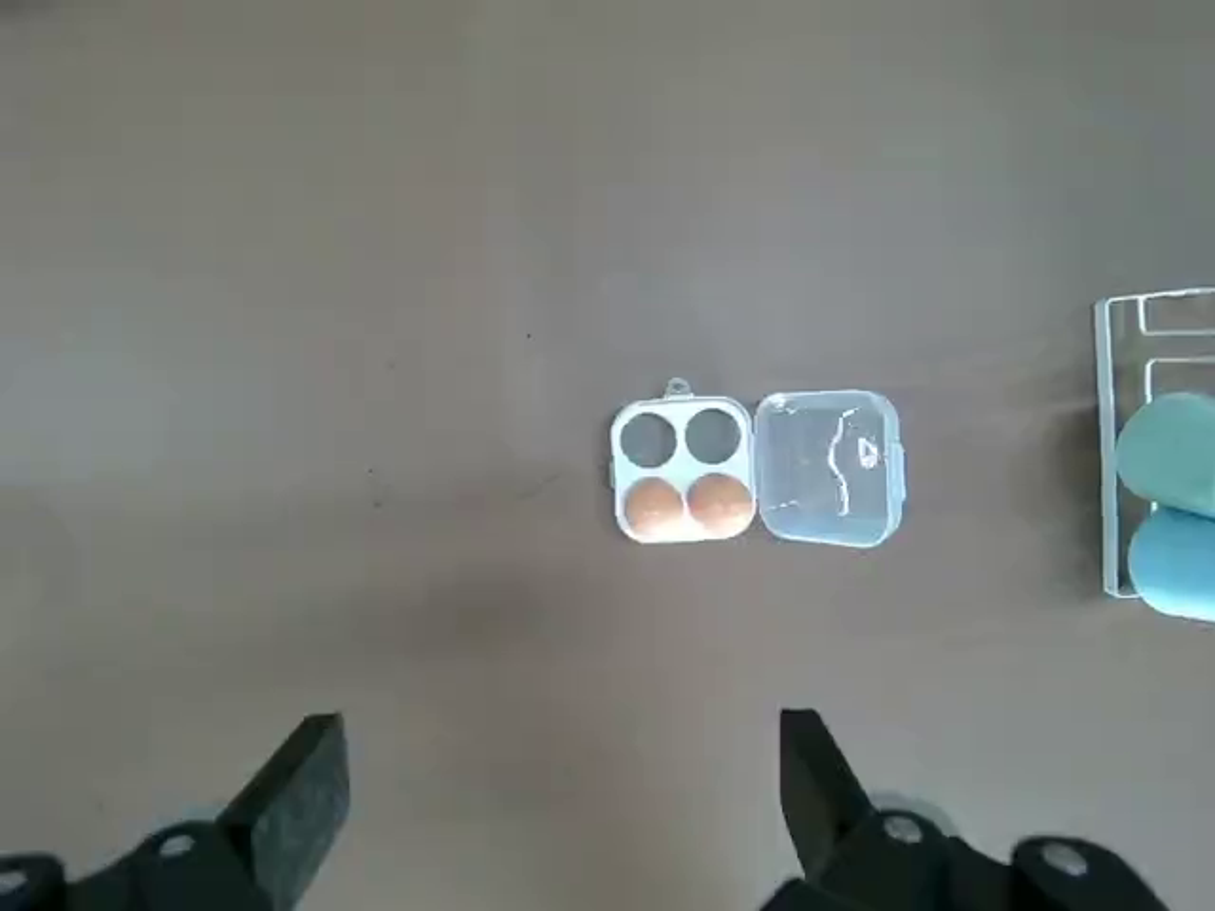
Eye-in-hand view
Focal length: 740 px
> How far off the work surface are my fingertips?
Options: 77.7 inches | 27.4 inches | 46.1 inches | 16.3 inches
16.3 inches
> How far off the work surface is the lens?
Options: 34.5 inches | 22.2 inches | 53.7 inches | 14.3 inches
22.2 inches
